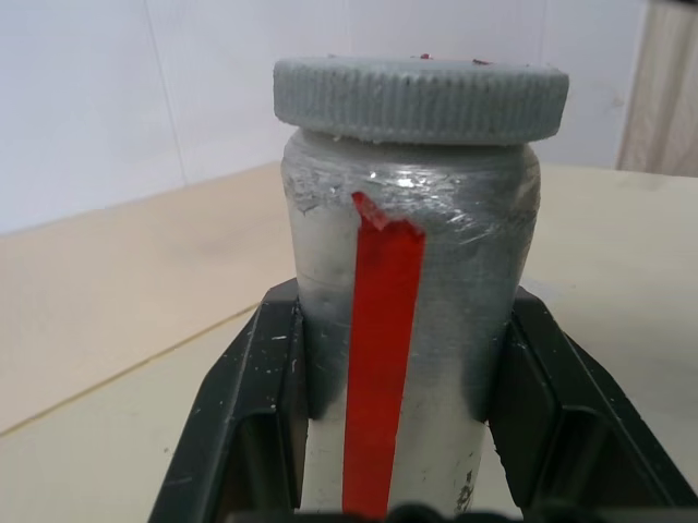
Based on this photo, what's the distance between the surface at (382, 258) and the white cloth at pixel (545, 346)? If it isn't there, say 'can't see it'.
can't see it
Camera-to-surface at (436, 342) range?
2.6 inches, roughly.
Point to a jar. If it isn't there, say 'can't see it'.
(409, 327)
